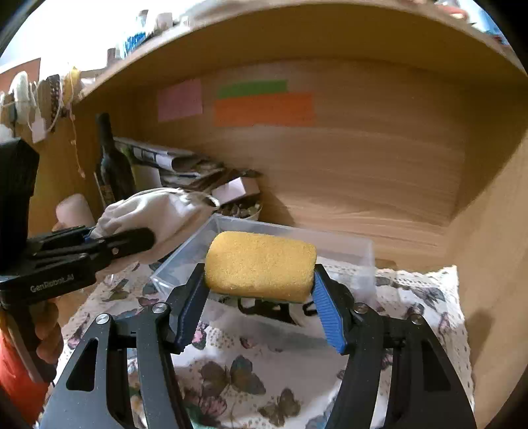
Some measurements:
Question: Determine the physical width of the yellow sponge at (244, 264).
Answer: 1.4 in.

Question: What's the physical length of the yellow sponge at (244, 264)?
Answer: 2.3 in.

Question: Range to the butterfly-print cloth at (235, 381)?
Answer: 6.7 in.

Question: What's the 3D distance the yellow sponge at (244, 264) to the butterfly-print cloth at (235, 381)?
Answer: 6.7 in.

